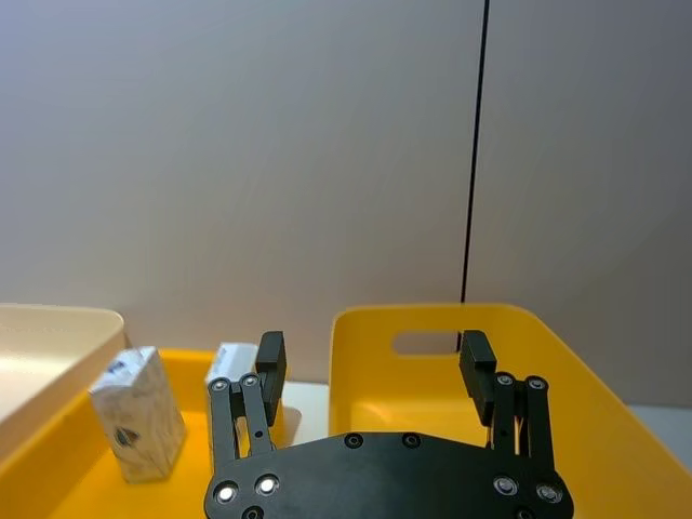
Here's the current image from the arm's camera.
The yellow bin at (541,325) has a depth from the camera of 40.2 centimetres.
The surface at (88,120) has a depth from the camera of 44.2 centimetres.
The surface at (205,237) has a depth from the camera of 46.9 centimetres.
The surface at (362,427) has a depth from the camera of 43.9 centimetres.
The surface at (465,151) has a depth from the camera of 40.2 centimetres.
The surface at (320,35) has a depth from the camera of 38.6 centimetres.
